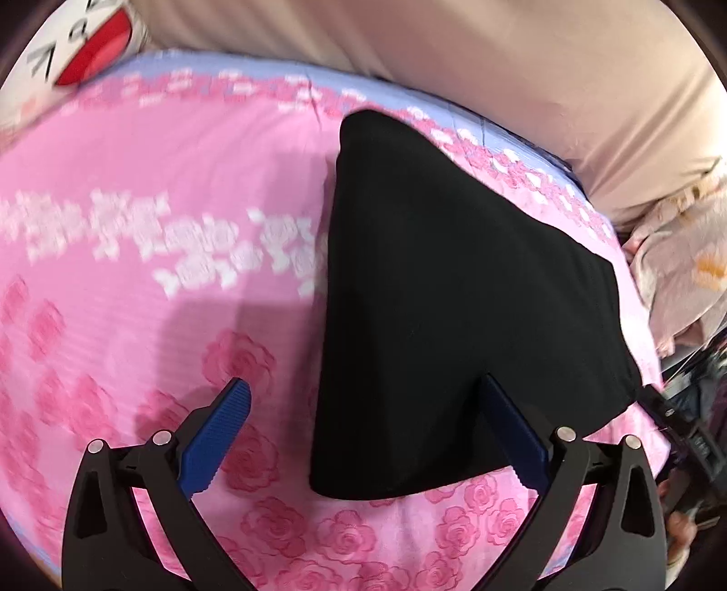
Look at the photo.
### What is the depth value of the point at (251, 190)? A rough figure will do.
18 cm

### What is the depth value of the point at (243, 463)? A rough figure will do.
10 cm

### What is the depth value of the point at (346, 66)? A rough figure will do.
36 cm

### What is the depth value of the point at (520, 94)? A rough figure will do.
32 cm

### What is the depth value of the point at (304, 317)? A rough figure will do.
15 cm

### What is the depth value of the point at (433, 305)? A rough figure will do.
13 cm

